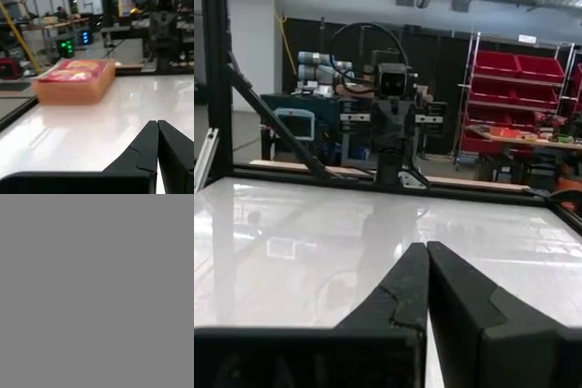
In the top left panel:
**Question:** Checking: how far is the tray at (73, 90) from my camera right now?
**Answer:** I'd say 0.556 m.

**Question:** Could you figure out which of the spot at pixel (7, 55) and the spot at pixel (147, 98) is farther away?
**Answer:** That's the spot at pixel (7, 55).

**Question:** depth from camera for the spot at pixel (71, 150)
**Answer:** Its depth is about 0.394 m.

